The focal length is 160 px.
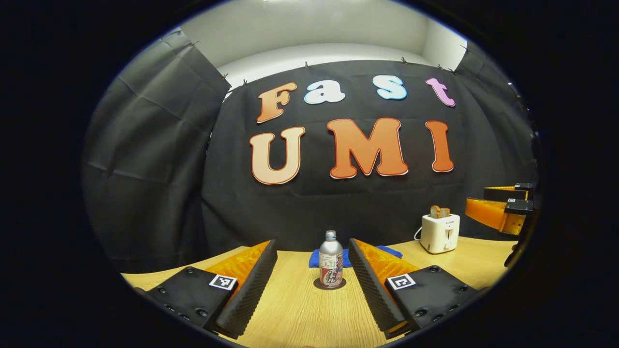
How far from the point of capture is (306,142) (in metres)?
0.701

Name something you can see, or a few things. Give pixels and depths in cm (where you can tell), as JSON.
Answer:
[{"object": "dark coaster", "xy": [318, 284], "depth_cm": 31.6}, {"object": "bottle", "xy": [331, 260], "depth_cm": 30.0}, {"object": "table", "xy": [300, 313]}]

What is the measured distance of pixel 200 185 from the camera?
0.683 m

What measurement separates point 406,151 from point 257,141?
0.742m

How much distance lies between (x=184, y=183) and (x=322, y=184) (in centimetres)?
66.6

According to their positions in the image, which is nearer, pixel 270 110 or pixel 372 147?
pixel 372 147

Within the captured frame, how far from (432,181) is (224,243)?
1.067 meters

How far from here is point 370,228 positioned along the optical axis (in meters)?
0.598

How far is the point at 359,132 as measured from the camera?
0.649 metres

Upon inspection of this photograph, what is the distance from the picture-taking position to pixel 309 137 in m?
0.705

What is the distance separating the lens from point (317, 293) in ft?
0.900

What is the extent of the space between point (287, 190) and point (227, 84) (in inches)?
56.71

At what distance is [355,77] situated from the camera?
30.47 inches

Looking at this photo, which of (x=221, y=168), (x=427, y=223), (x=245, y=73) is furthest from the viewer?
(x=245, y=73)

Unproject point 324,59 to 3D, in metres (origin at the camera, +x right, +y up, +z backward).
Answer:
(0.139, 1.213, -1.019)

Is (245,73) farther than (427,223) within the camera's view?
Yes

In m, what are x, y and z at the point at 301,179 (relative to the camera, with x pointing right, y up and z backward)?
(-0.034, -0.015, -0.659)

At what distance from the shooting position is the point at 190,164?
62.9 cm
